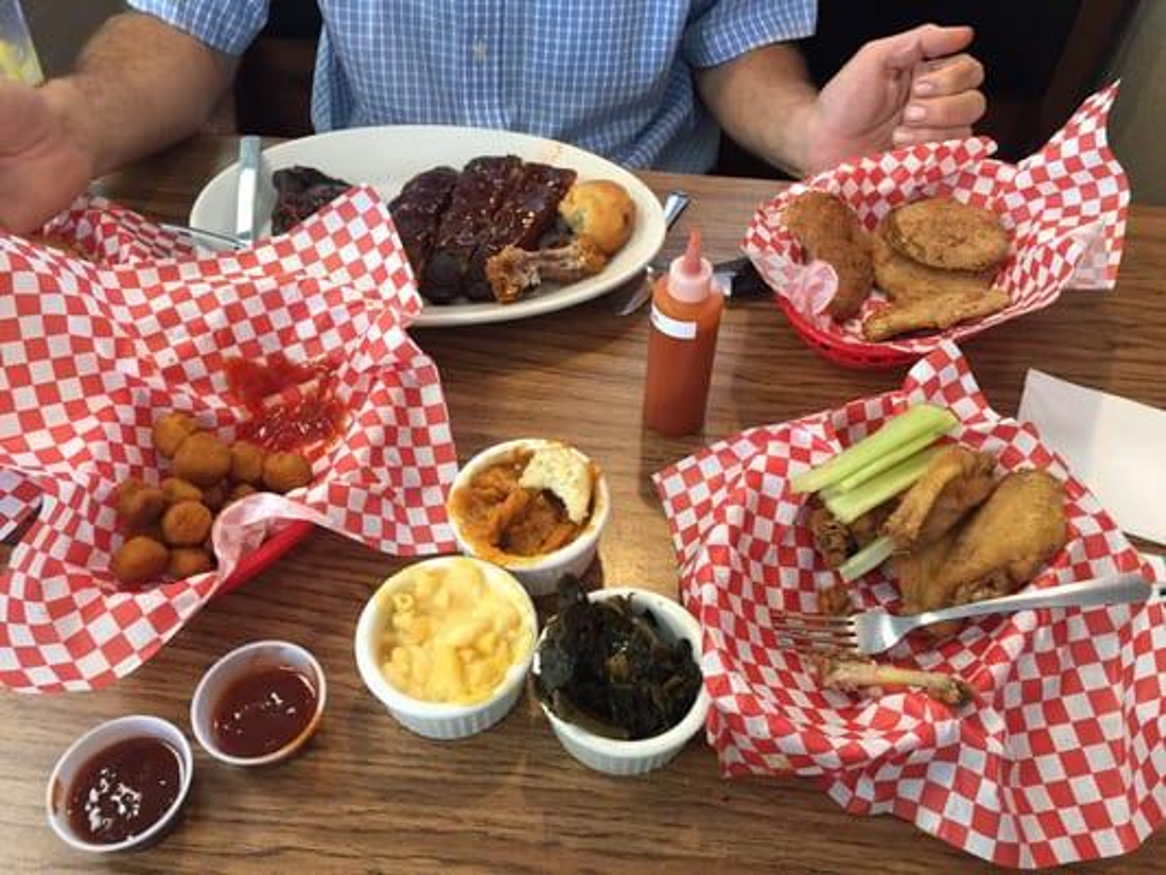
In this image, is the squeeze bottle of hot sauce near (681, 344) narrower than 2.4in?
A) No
B) Yes
Answer: B
Teleop here, how wide is the small white bowl near (655, 744) so I can set the jaws?
A) 3.4in
B) 6.8in
Answer: A
Do you think the white ceramic plate near (453, 152) or the metal fork near (900, 626) is closer to the camera?
A) the metal fork
B) the white ceramic plate
Answer: A
Pick the farther one: the squeeze bottle of hot sauce near (681, 344) or the small white bowl near (655, 744).
A) the squeeze bottle of hot sauce
B) the small white bowl
Answer: A
In the real world, how long is the metal fork near (900, 626)?
A) 4.9in
B) 17.7in
C) 11.6in
D) 7.6in
Answer: D
How long do you think the white ceramic plate near (453, 152) is?
A) 27.1in
B) 12.8in
Answer: B
Guess the length of the breaded fried food near (987, 547).
A) 4.0in
B) 1.8in
Answer: A
Compute the real length of the squeeze bottle of hot sauce near (681, 344).
A) 19.0in
B) 2.3in
C) 9.4in
D) 4.6in
Answer: D
